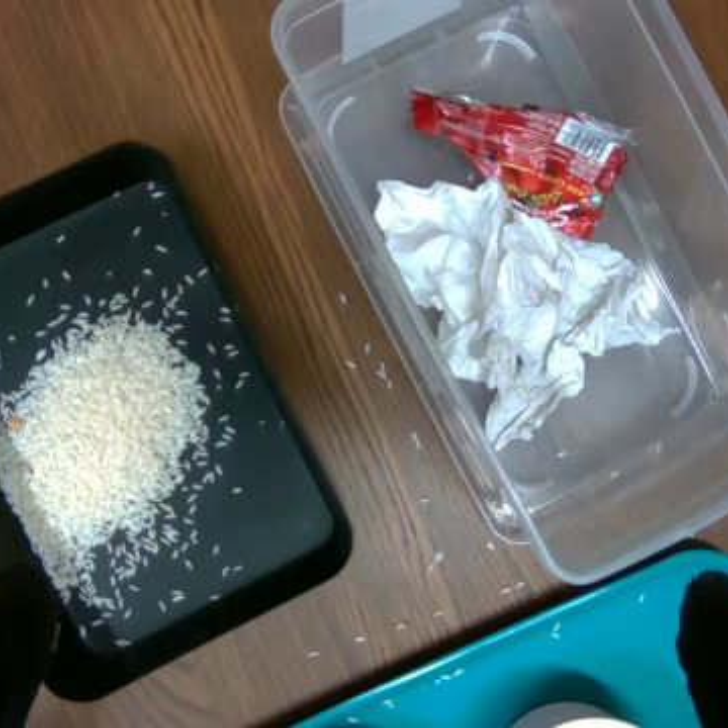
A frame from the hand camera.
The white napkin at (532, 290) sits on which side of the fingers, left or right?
Right for the white napkin at (532, 290).
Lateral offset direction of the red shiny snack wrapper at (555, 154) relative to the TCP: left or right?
Right!
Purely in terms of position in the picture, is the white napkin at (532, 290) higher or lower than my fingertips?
In the picture, the white napkin at (532, 290) appears higher than the fingertips.
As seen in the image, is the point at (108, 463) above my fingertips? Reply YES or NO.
YES.
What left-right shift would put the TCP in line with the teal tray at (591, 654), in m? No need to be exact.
0.14 m to the right.
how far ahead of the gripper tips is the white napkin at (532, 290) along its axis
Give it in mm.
Looks like 291 mm.
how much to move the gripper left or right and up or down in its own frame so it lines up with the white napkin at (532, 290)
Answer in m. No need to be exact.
Shift 0.09 m to the right and 0.06 m down.
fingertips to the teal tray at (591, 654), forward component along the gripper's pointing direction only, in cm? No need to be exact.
Around 22 cm forward.
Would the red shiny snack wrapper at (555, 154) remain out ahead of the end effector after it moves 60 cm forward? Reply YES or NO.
NO
